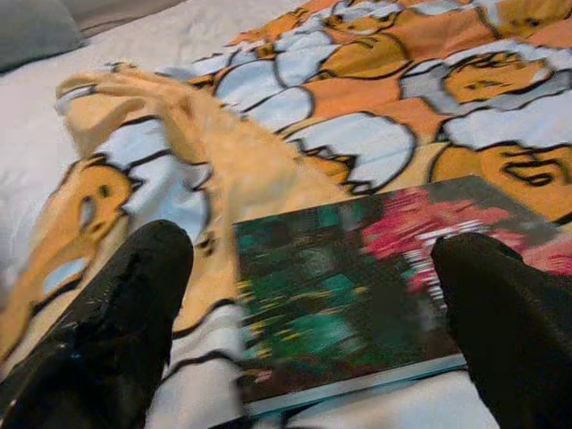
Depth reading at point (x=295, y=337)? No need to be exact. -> 19 centimeters
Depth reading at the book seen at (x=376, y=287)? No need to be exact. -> 21 centimeters
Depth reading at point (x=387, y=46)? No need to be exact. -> 50 centimeters
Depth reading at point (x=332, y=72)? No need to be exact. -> 49 centimeters
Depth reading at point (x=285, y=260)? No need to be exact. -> 24 centimeters
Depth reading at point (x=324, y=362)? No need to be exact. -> 18 centimeters
